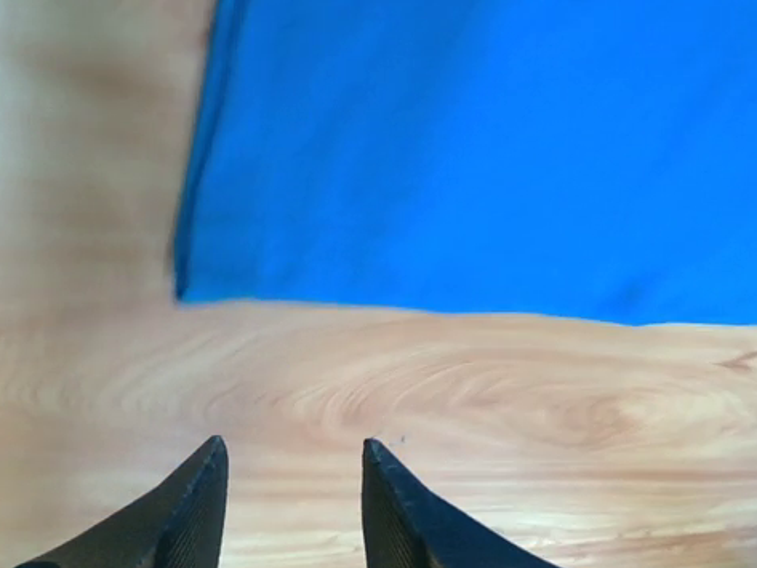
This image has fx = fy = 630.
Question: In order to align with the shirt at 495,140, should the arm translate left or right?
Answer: Right

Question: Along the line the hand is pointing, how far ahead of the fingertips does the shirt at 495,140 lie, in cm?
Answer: Roughly 7.9 cm

